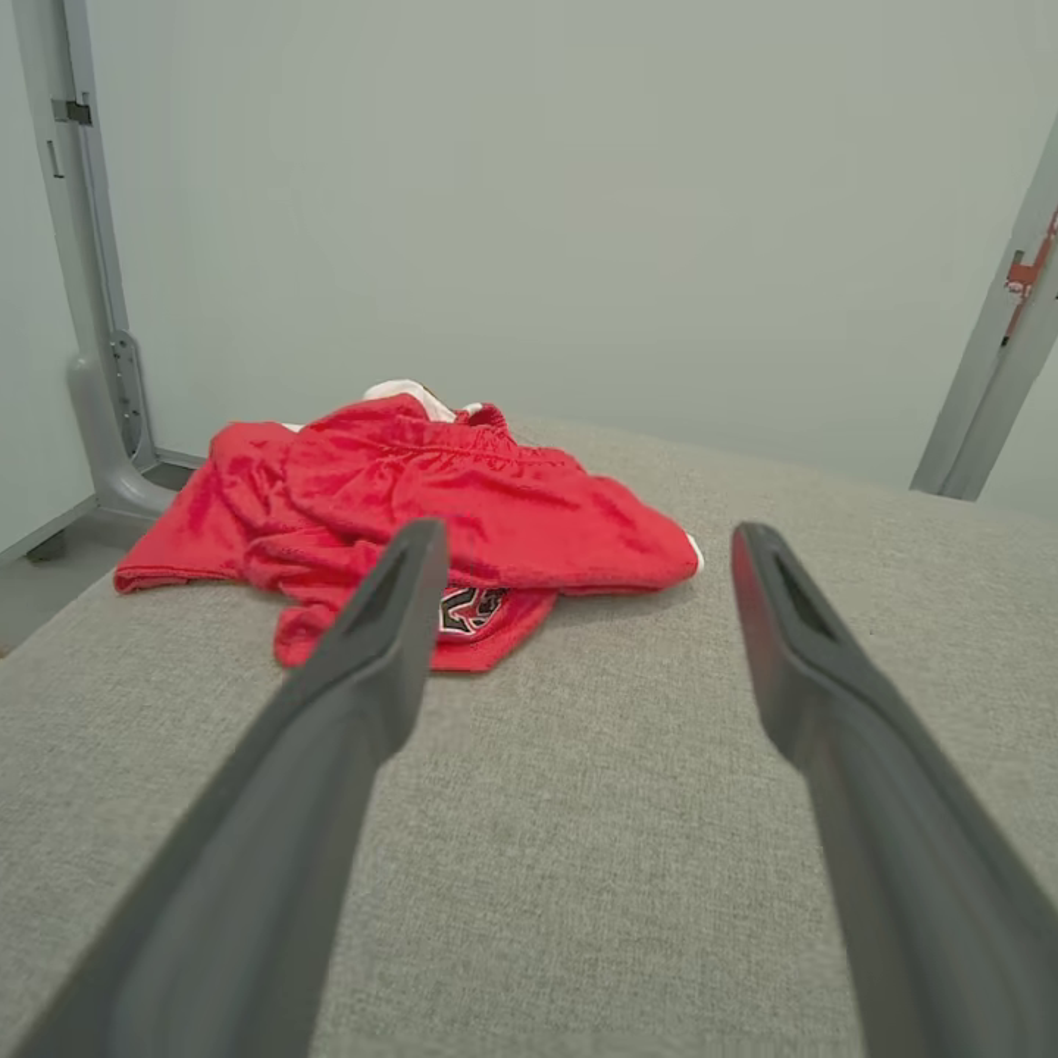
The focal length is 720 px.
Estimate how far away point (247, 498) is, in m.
0.351
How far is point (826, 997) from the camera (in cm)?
19.4
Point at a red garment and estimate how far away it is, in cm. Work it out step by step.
Position in the image: (293, 504)
Edge pixels: (156, 523), (689, 542)
Span in pixels = sqrt((689 - 156)^2 + (542 - 523)^2) = 533 px
Physical span ≈ 24.9 cm
Depth = focal length * physical span / span in pixels = 720 * 24.9 / 533 = 33.6 cm
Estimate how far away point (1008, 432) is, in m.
0.739
